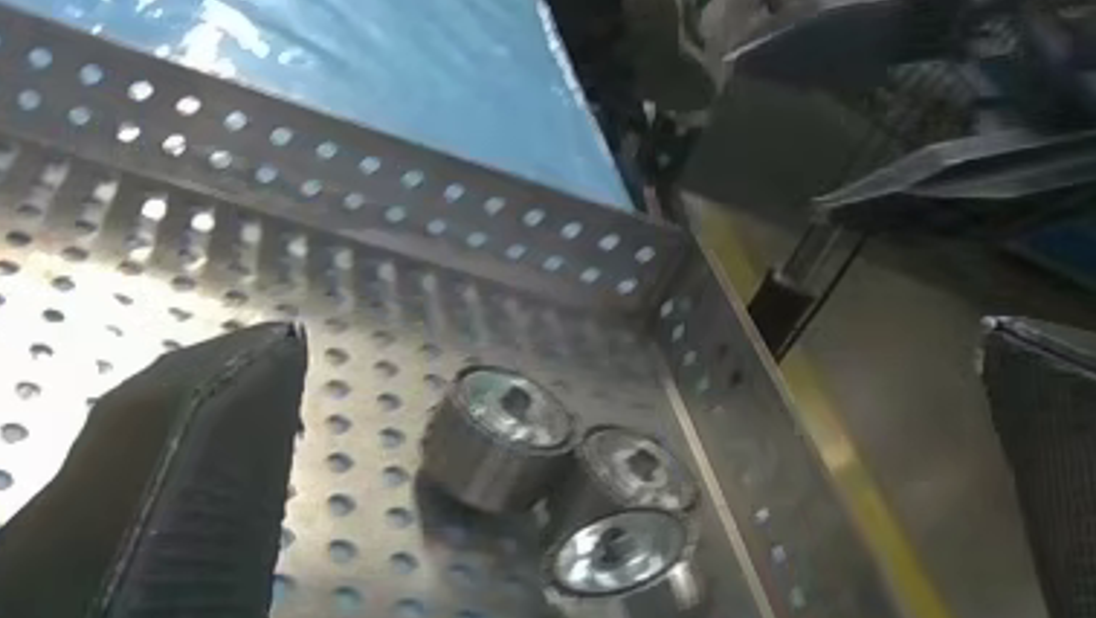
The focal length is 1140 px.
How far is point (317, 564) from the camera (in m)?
0.25
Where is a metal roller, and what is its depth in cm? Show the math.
Pixel: (500, 436)
Opposite edges: (436, 410), (561, 472)
Size in pixels = √((561 - 436)² + (472 - 410)²) = 140 px
Real size ≈ 3.6 cm
Depth = focal length · real size / size in pixels = 1140 · 3.6 / 140 = 29.3 cm
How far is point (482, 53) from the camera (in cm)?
60.5
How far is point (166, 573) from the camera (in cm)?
7.0
